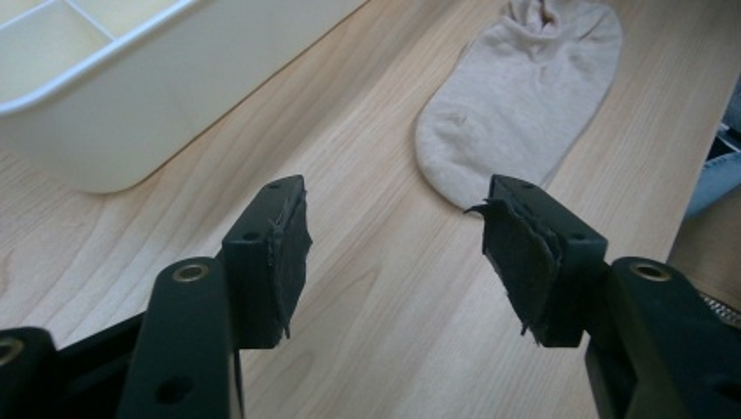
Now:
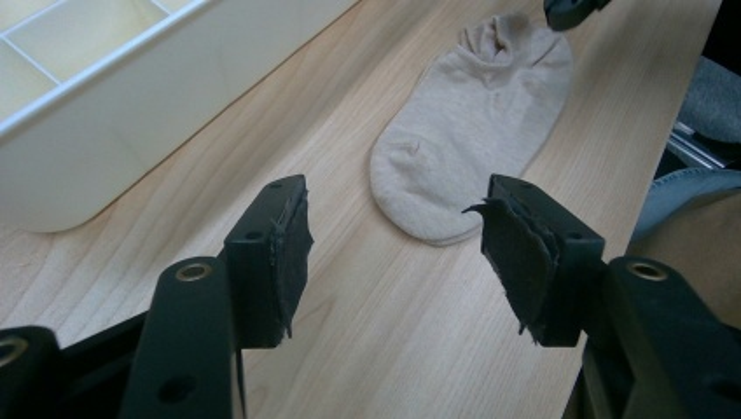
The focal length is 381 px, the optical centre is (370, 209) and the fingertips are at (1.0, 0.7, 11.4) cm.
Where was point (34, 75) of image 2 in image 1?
[90, 31]
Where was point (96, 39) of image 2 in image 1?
out of view
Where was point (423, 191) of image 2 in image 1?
[470, 162]
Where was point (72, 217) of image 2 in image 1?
[122, 179]
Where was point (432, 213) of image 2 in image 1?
[479, 185]
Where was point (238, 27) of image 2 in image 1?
out of view
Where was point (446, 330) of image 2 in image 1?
[494, 302]
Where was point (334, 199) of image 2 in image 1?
[379, 170]
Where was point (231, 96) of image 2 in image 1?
[276, 66]
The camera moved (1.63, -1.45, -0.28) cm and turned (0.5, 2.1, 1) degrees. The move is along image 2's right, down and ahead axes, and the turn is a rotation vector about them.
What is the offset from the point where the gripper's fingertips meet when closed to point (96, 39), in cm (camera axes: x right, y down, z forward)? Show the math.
In image 1: out of view, so can't triangulate
Depth ≈ 21.3 cm
Right of the camera ≈ -15.5 cm
Down from the camera ≈ -9.7 cm
From the fingertips = (right, down, depth) - fingertips = (-15.5, -9.7, 21.3) - (1.0, 0.7, 11.4) = (-16.5, -10.4, 9.9) cm
Between the fingers? no
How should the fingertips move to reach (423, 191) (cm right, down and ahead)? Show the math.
In image 1: (470, 162)
Lens distortion: small
Corrected for the turn = (470, 162) rotated by (-0.5, -2.1, -1) degrees = (454, 164)
Disparity in x = 454 - 423 = 31 px
Pixels from centre = 454 - 370 = 84 px
Depth = (focal length · move right - pixels from centre · move ahead) / disparity = (381 · 1.63 - 84 · (-0.28)) / 31 = (621.03 - (-23.52)) / 31 = 644.55 / 31 = 20.8 cm
Right of the camera = (x - centre x) · depth / focal length = (423 - 370) · 20.8 / 381 = 2.9 cm
Down from the camera = (y - centre y) · depth / focal length = (191 - 209) · 20.8 / 381 = -1.0 cm
From the fingertips = (right, down, depth) - fingertips = (2.9, -1.0, 20.8) - (1.0, 0.7, 11.4) = (1.9, -1.7, 9.4) cm
Between the fingers? no
